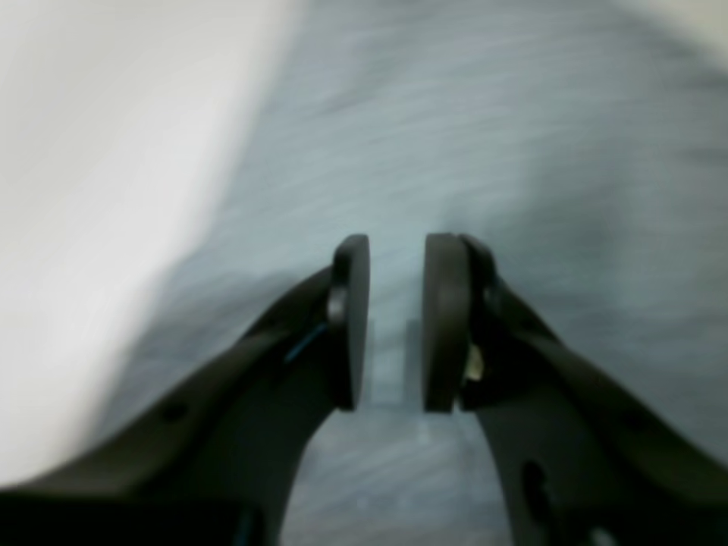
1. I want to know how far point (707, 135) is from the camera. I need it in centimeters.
Approx. 23.3cm.
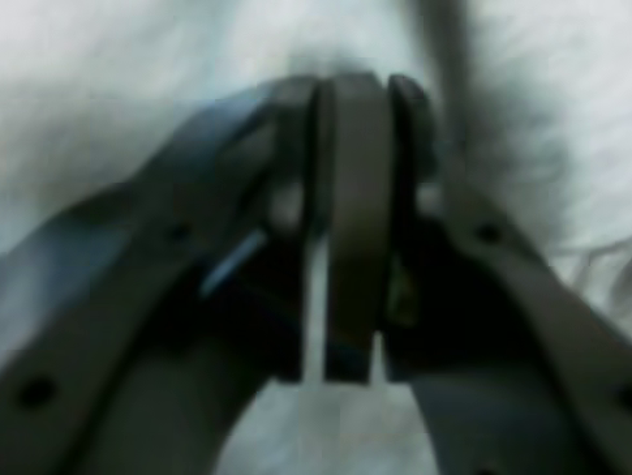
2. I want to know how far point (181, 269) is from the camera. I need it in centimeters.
Approx. 8.2cm.
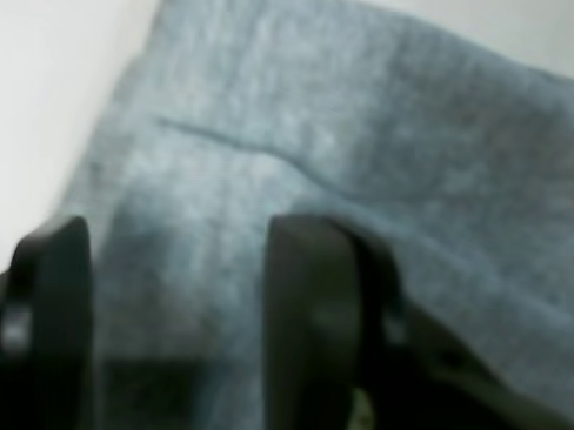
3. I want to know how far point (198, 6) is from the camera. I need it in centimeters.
Approx. 15.8cm.
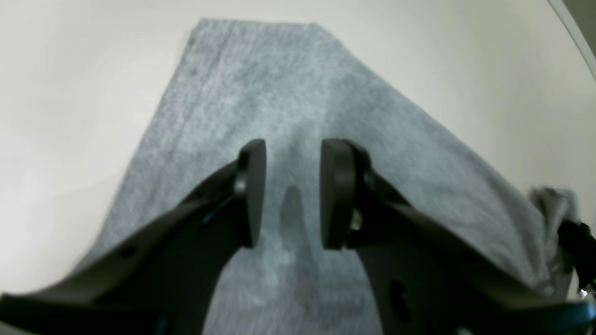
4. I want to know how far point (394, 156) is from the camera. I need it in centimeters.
Approx. 24.2cm.
